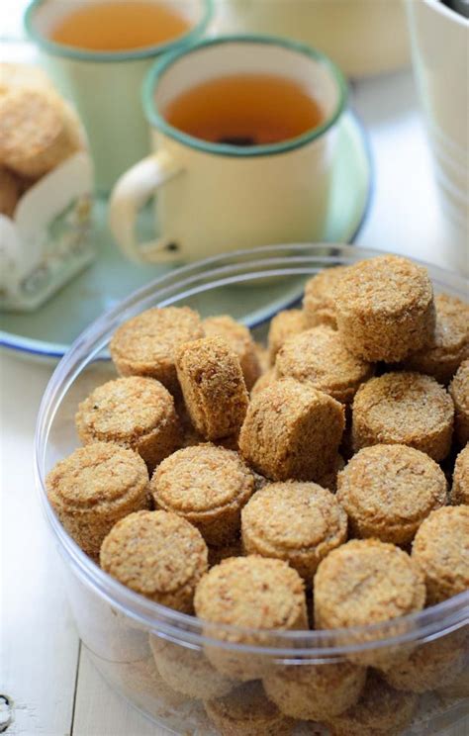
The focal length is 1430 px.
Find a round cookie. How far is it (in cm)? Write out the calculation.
Pixel: (367, 595)
Edge pixels: (361, 539), (375, 666)
Apparent span = √((375 − 361)² + (666 − 539)²) = 128 px
Actual span ≈ 3.5 cm
Distance from the camera = focal length × actual span / apparent span = 1430 × 3.5 / 128 = 39.1 cm
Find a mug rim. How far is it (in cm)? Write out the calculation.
Pixel: (231, 148)
Edge pixels: (141, 99), (347, 93)
Apparent span = √((347 − 141)² + (99 − 93)²) = 206 px
Actual span ≈ 7.7 cm
Distance from the camera = focal length × actual span / apparent span = 1430 × 7.7 / 206 = 53.5 cm
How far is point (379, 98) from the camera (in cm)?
64.5
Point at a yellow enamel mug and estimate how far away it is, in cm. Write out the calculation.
Pixel: (231, 172)
Edge pixels: (141, 259), (324, 55)
Apparent span = √((324 − 141)² + (259 − 55)²) = 274 px
Actual span ≈ 10.3 cm
Distance from the camera = focal length × actual span / apparent span = 1430 × 10.3 / 274 = 53.8 cm
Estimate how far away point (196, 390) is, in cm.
43.6
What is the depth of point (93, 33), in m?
0.60
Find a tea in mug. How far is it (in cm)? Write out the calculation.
Pixel: (244, 110)
Edge pixels: (163, 112), (322, 110)
Apparent span = √((322 − 163)² + (112 − 110)²) = 159 px
Actual span ≈ 6.3 cm
Distance from the camera = focal length × actual span / apparent span = 1430 × 6.3 / 159 = 56.7 cm
